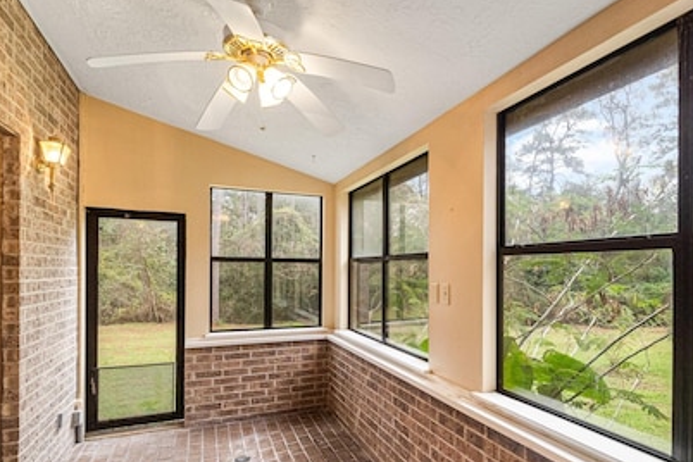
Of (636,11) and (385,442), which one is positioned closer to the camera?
(636,11)

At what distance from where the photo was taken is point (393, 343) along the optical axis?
3.36 m

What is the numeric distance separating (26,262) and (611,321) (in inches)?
124

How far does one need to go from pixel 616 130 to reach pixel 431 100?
1098 mm

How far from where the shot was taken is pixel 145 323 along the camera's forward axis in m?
3.86

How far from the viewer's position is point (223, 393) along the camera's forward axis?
12.8ft

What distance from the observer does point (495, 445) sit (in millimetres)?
1821

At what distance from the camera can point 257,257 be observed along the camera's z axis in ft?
14.2

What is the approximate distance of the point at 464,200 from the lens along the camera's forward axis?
2.33 meters

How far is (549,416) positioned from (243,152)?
362 cm

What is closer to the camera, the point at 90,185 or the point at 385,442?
the point at 385,442

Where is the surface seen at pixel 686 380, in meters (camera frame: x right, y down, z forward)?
(1.16, 0.51, 1.24)

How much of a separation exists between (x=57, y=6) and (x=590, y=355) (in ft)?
11.0

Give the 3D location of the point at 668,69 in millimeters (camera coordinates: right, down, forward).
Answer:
(1178, -578, 1460)

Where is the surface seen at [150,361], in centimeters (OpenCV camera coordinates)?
(-182, 125, 386)

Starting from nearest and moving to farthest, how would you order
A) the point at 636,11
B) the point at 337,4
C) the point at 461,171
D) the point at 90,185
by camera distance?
1. the point at 636,11
2. the point at 337,4
3. the point at 461,171
4. the point at 90,185

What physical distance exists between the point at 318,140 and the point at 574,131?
7.07 ft

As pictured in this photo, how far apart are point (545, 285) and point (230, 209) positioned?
3.24 metres

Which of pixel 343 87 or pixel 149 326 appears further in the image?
pixel 149 326

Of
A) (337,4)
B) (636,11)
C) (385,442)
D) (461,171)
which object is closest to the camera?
(636,11)

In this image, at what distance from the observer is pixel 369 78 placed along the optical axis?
1.71 m

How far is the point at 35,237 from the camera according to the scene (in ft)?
8.97

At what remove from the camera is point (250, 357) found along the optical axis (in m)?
4.04
